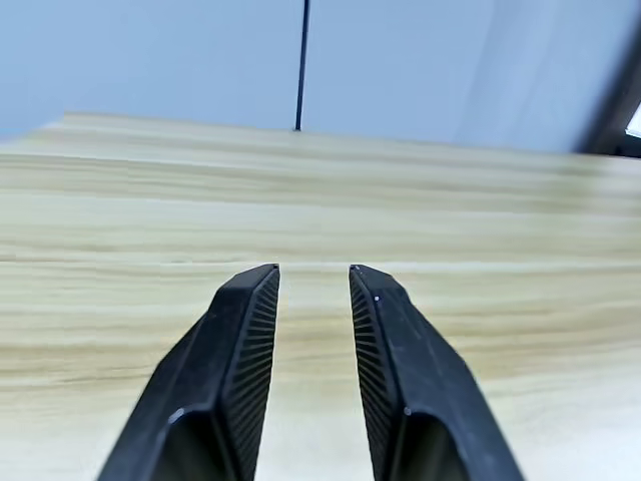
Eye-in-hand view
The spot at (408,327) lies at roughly 6.4 cm from the camera.
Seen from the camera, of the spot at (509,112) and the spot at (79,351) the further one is the spot at (509,112).
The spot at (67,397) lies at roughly 17.0 cm from the camera.
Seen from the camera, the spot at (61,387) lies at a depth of 17.3 cm.
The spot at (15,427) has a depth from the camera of 15.4 cm.
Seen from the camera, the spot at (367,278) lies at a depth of 8.2 cm.
